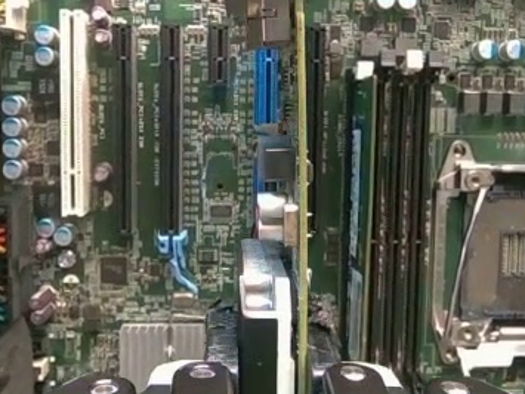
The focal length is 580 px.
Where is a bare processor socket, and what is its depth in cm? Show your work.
Location: (513, 254)
Endpoints: (515, 359), (517, 164)
Apparent size = sqrt((517 - 515)**2 + (359 - 164)**2) = 195 px
Physical size ~ 8.7 cm
Depth = focal length * physical size / apparent size = 580 * 8.7 / 195 = 25.9 cm
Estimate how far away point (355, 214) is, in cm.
24.8
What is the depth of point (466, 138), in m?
0.259
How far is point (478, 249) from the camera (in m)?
0.261
